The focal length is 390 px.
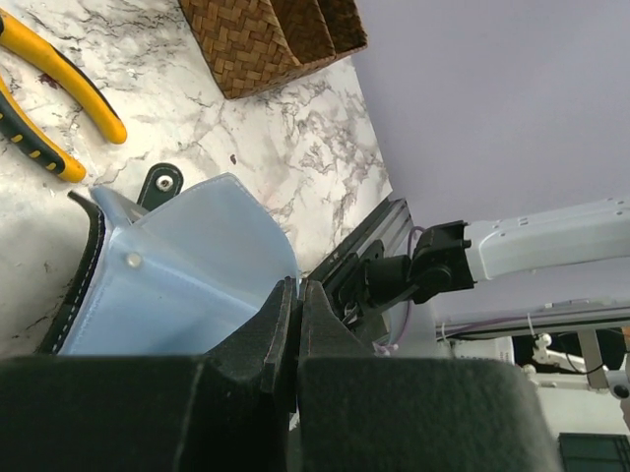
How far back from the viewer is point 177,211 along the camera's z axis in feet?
0.491

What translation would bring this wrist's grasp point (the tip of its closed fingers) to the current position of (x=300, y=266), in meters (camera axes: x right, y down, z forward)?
(-0.012, 0.009, 0.262)

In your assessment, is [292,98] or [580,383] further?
[580,383]

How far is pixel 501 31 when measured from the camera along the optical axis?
625 mm

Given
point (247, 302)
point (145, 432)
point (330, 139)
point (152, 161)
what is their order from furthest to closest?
point (330, 139) > point (152, 161) > point (247, 302) > point (145, 432)

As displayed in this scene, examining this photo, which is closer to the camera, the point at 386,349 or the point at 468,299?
the point at 386,349

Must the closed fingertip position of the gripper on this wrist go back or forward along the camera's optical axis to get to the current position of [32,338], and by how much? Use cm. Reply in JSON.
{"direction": "forward", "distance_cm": 3.4}

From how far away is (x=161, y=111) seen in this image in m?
0.283

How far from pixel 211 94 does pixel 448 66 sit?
0.497m

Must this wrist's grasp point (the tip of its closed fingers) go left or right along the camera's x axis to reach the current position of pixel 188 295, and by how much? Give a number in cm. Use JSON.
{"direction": "left", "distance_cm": 4.6}

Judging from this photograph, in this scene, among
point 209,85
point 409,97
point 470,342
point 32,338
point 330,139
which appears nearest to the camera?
point 32,338

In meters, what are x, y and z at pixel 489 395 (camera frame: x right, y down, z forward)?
(0.014, 0.013, 0.032)

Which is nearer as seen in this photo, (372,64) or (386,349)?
(386,349)

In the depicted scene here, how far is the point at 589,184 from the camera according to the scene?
0.655 m

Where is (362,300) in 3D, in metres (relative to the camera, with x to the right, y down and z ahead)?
(0.057, 0.077, 0.497)

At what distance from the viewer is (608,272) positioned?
68.9 cm

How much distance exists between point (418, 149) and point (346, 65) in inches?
8.19

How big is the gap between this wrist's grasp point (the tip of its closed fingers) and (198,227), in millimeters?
47

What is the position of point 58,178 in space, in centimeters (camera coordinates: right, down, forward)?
(-14.2, -3.4, 20.9)

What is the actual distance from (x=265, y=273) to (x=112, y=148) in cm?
15.3

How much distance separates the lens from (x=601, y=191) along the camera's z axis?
0.652 metres

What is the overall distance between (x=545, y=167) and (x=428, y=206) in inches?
8.48

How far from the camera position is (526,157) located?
2.224 ft

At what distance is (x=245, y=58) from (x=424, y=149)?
49.1 cm

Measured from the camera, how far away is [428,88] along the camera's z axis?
695mm

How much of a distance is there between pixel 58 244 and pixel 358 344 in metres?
0.189

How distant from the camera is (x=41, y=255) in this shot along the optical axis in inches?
7.64
